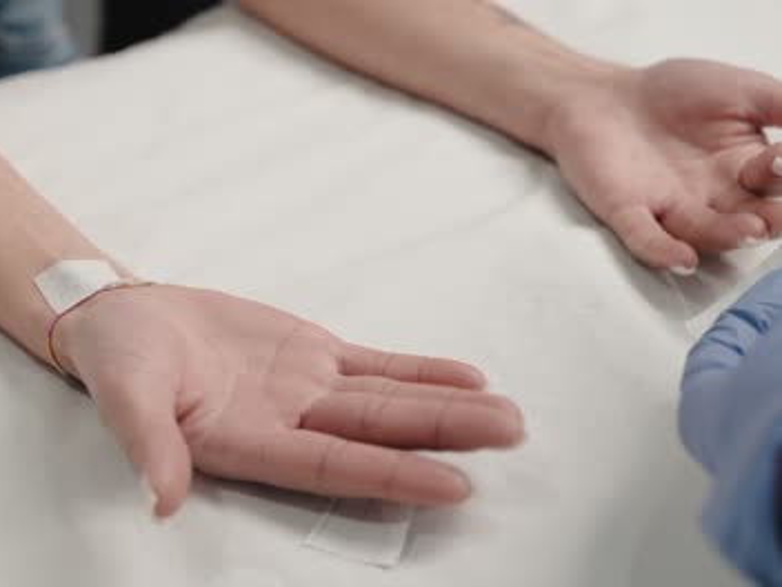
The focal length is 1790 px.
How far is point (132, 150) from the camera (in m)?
0.859
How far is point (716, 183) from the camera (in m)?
0.813
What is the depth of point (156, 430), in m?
0.663
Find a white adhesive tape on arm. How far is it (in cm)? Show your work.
Position in the image: (74, 281)
Opposite edges: (41, 292), (114, 272)
Span in the image = sqrt((114 - 41)^2 + (292 - 272)^2) = 76 px
Actual span ≈ 3.2 cm
Distance from the camera = focal length * actual span / span in the image = 1790 * 3.2 / 76 = 75.4 cm
